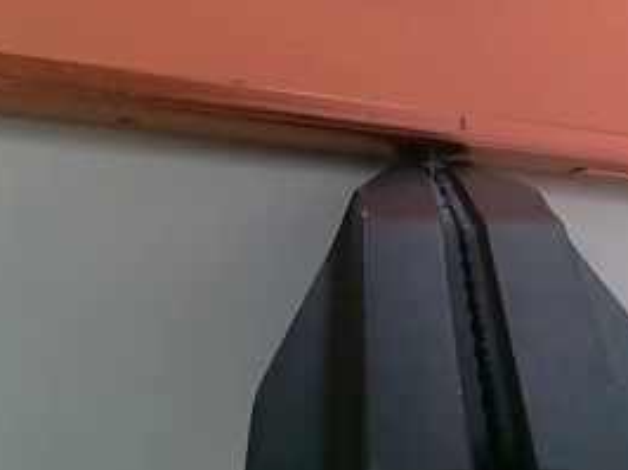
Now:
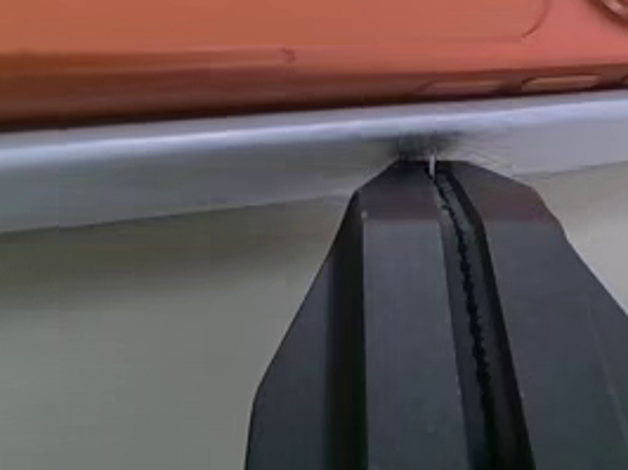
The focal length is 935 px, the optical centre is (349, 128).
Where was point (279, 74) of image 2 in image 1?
moved
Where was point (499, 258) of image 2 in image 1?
on the gripper
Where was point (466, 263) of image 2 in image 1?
on the gripper
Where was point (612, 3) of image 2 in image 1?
moved
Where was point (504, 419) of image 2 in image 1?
on the gripper
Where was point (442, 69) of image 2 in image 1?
moved
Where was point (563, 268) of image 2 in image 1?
on the gripper
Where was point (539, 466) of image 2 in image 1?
on the gripper
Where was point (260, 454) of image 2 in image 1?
on the gripper
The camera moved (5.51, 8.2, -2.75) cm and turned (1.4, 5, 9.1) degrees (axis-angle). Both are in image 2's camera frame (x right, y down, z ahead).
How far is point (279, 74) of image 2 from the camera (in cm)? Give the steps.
Match in image 1: it moved, so can't triangulate
Depth ≈ 8.9 cm
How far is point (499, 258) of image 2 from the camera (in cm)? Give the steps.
Match in image 1: it moves with the camera, so can't triangulate
Depth ≈ 7.4 cm
